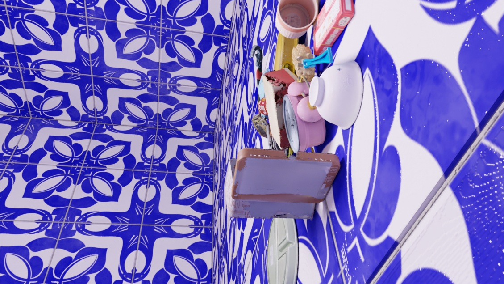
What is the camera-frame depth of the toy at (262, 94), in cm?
131.4
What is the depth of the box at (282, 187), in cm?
78.8
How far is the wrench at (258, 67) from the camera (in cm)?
135.2
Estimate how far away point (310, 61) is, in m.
0.753
